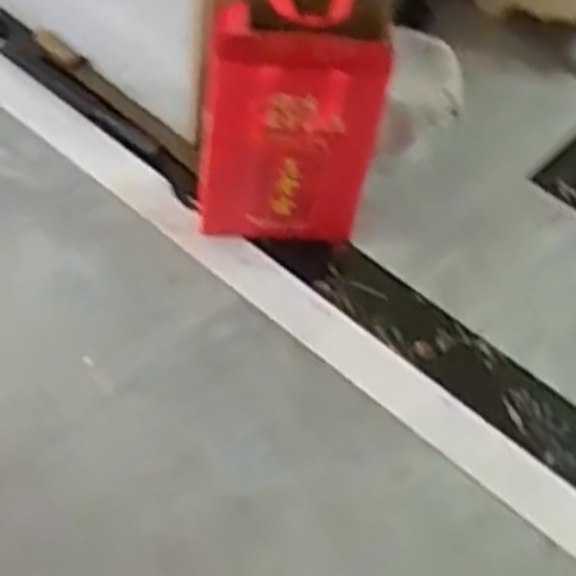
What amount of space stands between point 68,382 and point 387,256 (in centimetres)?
63.3

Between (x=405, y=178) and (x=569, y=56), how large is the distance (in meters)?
0.713

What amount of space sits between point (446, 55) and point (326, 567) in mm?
1093

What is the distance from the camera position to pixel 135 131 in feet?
7.100

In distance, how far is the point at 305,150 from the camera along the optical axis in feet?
5.429

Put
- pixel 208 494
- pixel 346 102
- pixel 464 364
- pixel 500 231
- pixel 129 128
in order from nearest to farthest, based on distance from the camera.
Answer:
pixel 208 494
pixel 346 102
pixel 464 364
pixel 500 231
pixel 129 128

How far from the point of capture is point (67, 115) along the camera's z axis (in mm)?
2331

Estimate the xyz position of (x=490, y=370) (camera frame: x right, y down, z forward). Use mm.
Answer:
(359, 146, 1736)

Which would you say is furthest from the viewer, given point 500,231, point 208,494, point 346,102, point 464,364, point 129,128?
point 129,128

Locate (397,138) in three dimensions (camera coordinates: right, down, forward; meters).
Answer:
(0.225, -0.305, 1.974)

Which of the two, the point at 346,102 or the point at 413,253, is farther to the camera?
the point at 413,253

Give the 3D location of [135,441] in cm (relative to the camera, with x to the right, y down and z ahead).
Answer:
(-22.5, 22.6, 146.4)

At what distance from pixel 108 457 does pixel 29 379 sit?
33.0 centimetres

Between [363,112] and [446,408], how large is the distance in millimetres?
510

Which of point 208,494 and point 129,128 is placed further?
point 129,128

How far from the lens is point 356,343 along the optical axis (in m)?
1.682

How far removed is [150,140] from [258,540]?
102.0 centimetres

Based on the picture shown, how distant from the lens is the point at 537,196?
2.017 m

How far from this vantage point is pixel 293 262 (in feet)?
6.220

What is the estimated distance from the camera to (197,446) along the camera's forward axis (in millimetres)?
1456

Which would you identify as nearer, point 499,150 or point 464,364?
point 464,364

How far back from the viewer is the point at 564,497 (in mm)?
1545

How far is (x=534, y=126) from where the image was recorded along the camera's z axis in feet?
7.274
